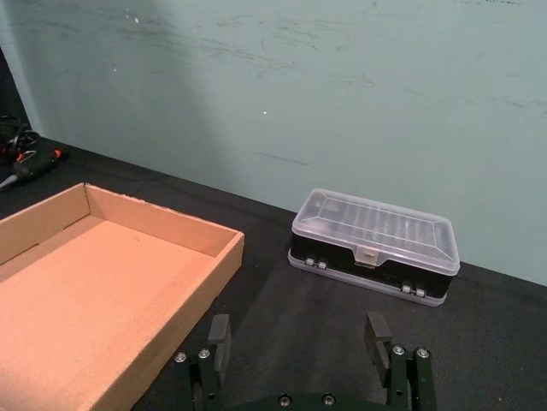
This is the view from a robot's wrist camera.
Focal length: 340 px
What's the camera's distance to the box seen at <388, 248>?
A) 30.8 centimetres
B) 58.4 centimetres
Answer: A) 30.8 centimetres
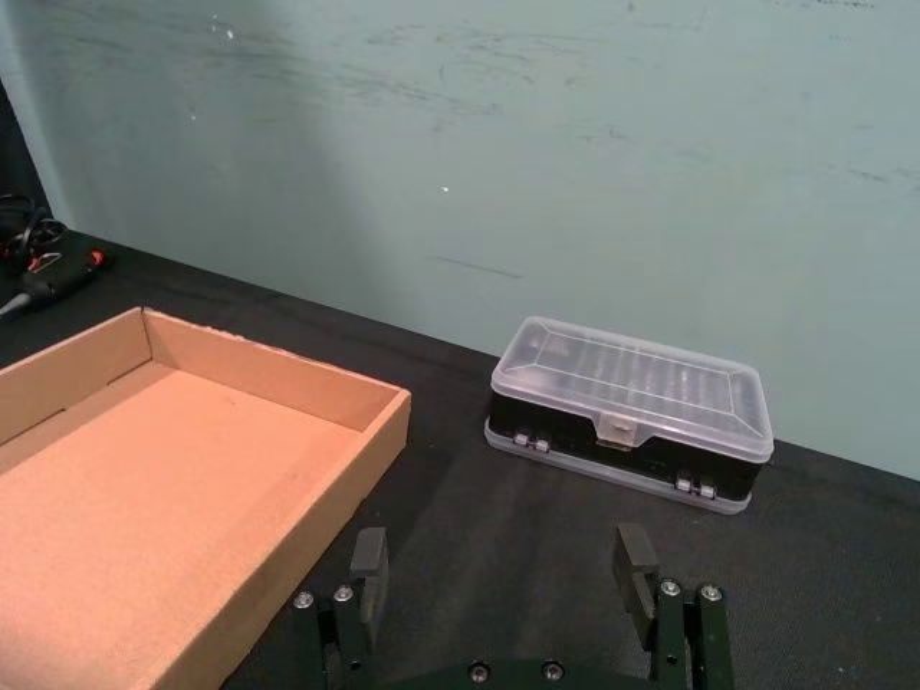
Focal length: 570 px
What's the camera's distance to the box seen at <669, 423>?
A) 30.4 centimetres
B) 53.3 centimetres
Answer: A) 30.4 centimetres
